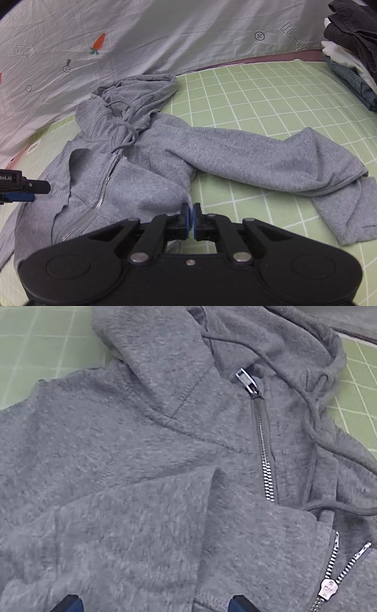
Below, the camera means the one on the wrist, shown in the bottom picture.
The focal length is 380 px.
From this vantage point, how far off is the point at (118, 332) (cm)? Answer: 27.4 centimeters.
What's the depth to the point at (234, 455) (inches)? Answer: 11.0 inches.
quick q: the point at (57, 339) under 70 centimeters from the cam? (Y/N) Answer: Y.
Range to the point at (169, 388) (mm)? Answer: 283 millimeters.
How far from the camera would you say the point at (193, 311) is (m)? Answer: 0.340 meters.
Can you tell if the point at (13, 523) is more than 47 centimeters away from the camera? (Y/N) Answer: N.
